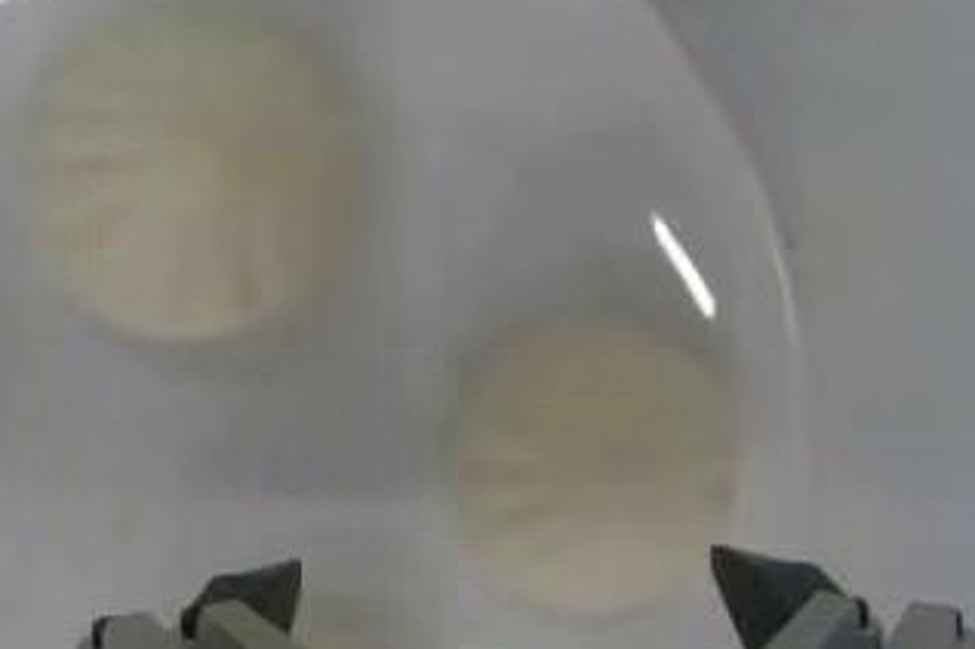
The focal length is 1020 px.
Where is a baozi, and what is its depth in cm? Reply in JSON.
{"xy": [598, 462], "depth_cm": 29.5}
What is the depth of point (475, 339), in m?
0.28
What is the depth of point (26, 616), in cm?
24.8
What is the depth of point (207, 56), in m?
0.25
